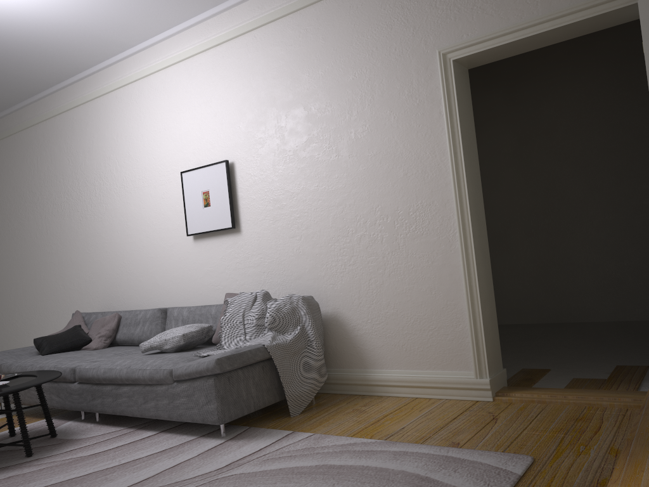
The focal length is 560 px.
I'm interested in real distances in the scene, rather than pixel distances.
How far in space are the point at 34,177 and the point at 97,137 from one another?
130cm

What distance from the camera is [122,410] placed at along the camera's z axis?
377 centimetres

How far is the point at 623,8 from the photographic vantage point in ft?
10.1

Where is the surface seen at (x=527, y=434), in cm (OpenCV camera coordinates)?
(92, 97, 285)

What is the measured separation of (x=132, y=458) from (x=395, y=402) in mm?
1654

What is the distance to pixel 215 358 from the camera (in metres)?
3.28

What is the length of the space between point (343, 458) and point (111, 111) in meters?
4.39

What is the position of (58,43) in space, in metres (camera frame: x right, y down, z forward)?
(-2.60, -1.81, 5.05)

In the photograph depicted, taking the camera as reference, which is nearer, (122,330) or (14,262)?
(122,330)

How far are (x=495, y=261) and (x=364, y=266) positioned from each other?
338 cm

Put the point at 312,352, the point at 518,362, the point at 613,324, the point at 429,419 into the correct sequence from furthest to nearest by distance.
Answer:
1. the point at 613,324
2. the point at 518,362
3. the point at 312,352
4. the point at 429,419

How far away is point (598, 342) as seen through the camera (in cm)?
513

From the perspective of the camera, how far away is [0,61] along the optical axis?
17.4ft

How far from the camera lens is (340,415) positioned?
3.60 meters

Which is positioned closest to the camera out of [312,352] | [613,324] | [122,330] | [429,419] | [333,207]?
[429,419]

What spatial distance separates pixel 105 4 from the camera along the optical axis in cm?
445

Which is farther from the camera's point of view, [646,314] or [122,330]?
[646,314]

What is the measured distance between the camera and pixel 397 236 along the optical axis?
387 cm

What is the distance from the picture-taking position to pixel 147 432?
363 cm

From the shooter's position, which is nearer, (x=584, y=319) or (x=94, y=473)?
(x=94, y=473)

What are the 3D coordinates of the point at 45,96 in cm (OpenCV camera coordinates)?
(-336, -164, 626)

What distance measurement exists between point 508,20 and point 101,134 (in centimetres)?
419

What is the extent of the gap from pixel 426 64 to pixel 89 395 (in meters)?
3.27
